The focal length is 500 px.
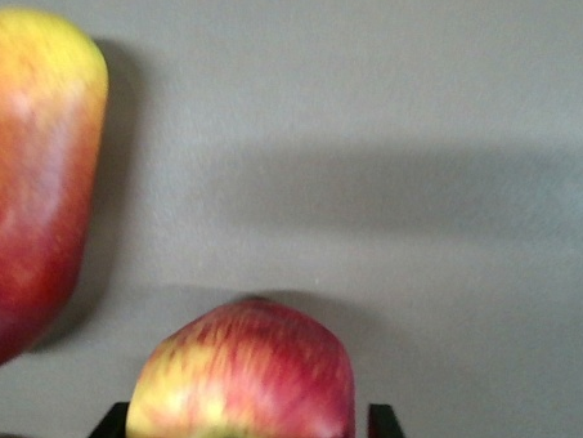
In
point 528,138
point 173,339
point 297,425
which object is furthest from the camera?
point 528,138

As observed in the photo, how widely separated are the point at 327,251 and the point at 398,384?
56mm

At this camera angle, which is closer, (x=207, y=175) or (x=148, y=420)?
(x=148, y=420)

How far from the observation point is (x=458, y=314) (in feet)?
0.59

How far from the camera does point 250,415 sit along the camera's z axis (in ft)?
0.39

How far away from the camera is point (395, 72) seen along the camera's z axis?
176 millimetres

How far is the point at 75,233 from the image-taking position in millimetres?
154

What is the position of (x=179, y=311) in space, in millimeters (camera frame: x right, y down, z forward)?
(-42, 35, 185)

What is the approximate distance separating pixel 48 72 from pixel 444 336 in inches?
6.09

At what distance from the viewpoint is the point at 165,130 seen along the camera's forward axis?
0.18 metres

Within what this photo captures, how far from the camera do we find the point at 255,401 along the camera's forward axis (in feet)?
0.39

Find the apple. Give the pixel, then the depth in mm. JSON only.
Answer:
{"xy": [242, 388], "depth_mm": 121}

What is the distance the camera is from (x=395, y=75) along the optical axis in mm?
176

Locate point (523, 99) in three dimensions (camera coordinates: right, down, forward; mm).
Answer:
(79, -41, 174)

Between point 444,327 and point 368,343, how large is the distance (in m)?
0.03

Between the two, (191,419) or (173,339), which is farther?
(173,339)

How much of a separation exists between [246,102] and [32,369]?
5.17 inches

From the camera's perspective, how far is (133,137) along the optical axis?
0.18 m
